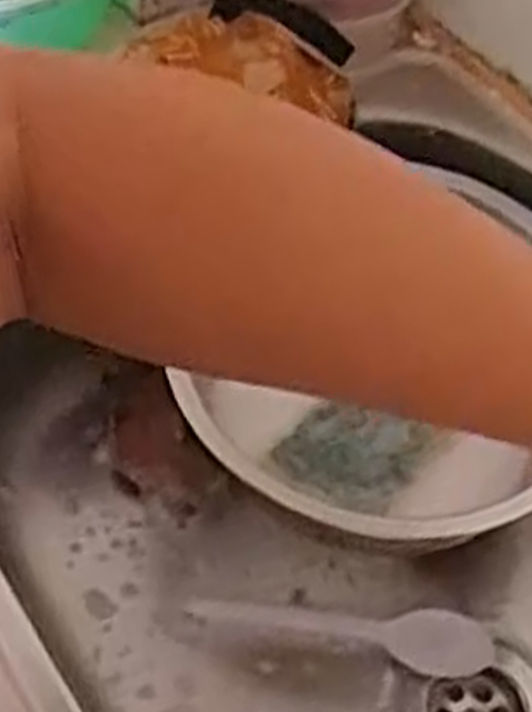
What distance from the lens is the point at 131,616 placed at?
600 millimetres

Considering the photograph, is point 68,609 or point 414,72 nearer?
point 68,609

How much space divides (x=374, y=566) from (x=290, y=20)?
0.946 ft

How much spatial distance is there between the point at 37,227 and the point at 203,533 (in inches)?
13.85

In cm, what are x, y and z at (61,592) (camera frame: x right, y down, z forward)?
(-10.2, 11.6, 60.7)

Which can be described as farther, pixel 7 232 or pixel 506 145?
pixel 506 145

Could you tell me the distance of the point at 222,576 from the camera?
0.610 m

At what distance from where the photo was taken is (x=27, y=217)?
291mm

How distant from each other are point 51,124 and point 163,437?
0.359 m

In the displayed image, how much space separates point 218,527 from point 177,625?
5.3 cm

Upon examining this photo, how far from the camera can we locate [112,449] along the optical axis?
25.08 inches

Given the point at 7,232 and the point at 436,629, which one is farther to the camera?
the point at 436,629

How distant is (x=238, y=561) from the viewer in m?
0.614

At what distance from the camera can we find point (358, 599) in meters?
0.611

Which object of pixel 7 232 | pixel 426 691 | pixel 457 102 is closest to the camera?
pixel 7 232

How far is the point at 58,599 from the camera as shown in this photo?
604 mm

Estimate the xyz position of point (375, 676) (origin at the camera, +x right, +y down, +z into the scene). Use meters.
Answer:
(0.052, 0.151, 0.593)

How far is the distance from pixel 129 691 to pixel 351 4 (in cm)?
36.1

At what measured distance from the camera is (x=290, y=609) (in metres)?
0.604

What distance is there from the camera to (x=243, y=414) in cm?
61.3

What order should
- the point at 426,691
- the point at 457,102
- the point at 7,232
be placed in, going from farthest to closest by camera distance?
the point at 457,102 → the point at 426,691 → the point at 7,232

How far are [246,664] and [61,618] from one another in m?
0.093

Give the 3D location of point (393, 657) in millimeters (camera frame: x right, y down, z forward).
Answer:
(61, 142, 595)
